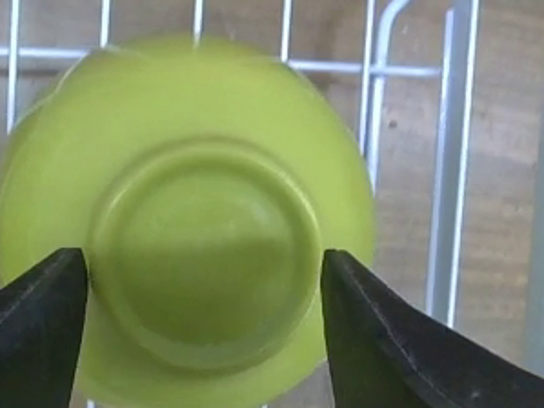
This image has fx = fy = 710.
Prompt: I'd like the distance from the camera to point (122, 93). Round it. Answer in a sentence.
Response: Point (122, 93) has a depth from the camera of 6 in.

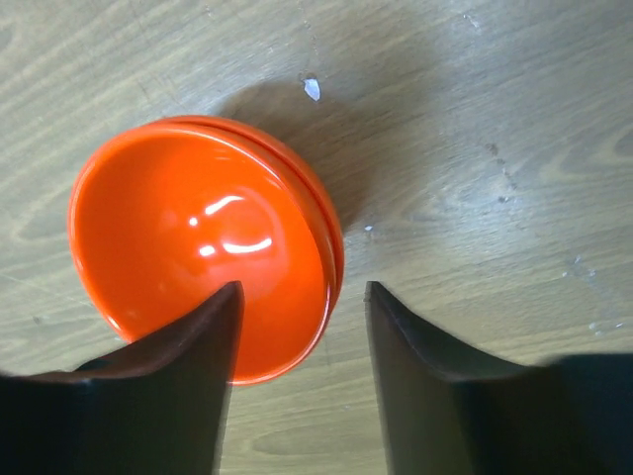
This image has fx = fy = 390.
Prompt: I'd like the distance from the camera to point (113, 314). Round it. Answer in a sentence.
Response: Point (113, 314) has a depth from the camera of 7 in.

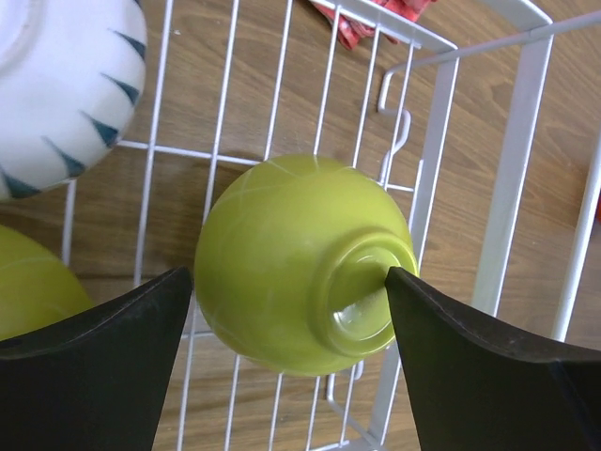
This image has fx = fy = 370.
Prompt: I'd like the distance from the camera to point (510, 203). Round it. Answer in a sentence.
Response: Point (510, 203) has a depth from the camera of 7 in.

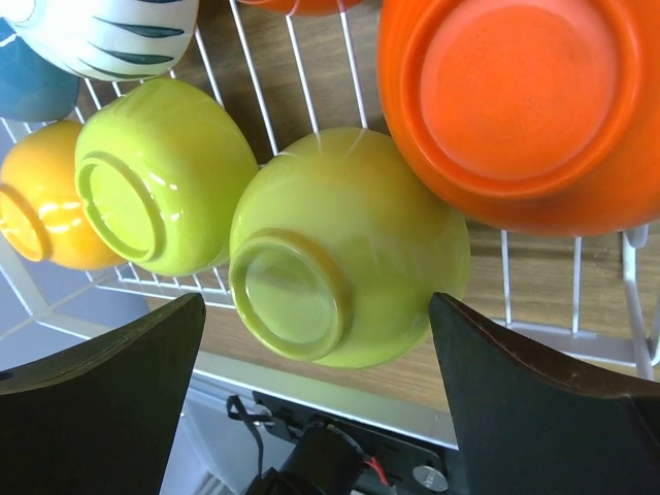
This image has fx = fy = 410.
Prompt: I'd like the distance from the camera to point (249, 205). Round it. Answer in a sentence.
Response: Point (249, 205) has a depth from the camera of 7 in.

